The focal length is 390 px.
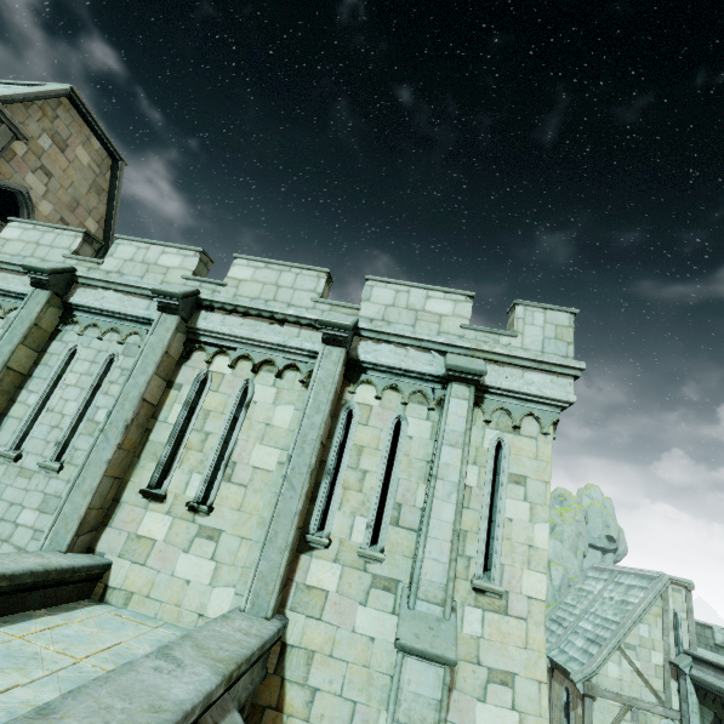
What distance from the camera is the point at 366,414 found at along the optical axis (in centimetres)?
770

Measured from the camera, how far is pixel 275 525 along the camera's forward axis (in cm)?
644

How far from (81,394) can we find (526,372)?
30.1ft

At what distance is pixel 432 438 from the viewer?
24.4 ft

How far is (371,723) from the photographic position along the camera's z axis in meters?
5.74

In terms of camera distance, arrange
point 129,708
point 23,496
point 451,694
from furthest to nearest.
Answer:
point 23,496, point 451,694, point 129,708

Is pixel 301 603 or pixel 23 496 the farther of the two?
pixel 23 496

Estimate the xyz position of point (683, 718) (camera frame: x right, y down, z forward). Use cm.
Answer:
(1553, 1722, 1928)

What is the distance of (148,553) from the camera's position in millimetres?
6873

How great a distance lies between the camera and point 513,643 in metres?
6.10

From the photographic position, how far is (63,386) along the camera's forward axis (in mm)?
8278

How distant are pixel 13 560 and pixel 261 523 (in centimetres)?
342

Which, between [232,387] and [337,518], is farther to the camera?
[232,387]

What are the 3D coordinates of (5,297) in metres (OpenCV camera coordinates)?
(-8.58, -1.55, 9.24)

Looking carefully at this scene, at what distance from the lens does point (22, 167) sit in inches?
510

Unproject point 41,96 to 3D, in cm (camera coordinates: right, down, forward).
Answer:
(-1079, -895, 1280)

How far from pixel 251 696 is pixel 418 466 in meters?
4.26

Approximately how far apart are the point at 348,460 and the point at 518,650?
390 centimetres

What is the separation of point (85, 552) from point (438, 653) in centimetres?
615

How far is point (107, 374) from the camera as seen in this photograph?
28.1 ft

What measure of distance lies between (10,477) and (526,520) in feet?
31.9

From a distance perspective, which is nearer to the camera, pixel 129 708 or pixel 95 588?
pixel 129 708

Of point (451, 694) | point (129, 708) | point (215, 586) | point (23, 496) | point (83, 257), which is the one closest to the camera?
point (129, 708)
